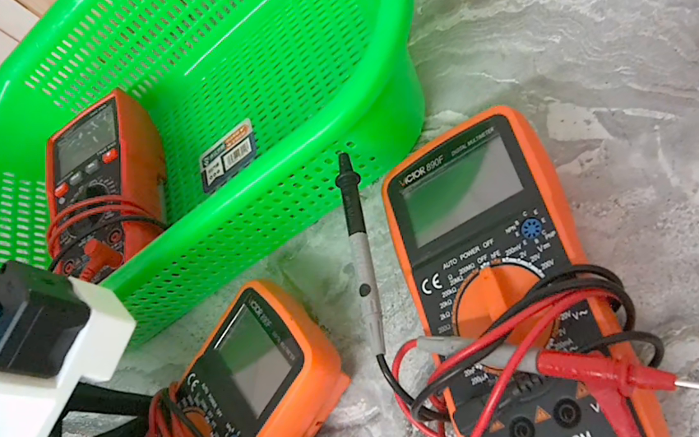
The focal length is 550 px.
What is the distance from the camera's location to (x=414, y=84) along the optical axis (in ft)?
0.993

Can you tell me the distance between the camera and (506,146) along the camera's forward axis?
0.255 metres

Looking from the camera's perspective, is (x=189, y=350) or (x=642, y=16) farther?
(x=189, y=350)

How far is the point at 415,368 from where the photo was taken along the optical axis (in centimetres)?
28.9

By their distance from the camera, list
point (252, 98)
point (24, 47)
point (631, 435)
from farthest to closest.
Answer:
point (24, 47) > point (252, 98) > point (631, 435)

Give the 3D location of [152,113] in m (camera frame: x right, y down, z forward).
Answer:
(-0.170, -0.084, 0.503)

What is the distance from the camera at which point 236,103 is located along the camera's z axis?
1.445 feet

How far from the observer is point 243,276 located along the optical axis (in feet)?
1.270

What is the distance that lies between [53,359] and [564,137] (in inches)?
9.91

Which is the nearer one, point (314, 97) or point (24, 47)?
point (314, 97)

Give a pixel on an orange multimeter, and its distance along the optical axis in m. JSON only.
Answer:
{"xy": [262, 356], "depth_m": 0.286}

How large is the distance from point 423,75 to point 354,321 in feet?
0.495

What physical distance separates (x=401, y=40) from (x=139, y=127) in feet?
0.901

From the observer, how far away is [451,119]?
12.95 inches

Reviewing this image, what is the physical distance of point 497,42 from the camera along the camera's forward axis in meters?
0.329

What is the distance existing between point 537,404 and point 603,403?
29 mm

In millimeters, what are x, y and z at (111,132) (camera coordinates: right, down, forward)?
(-174, -57, 425)

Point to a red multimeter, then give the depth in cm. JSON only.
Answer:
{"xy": [100, 169], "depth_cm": 41.7}

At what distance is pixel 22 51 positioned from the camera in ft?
1.536
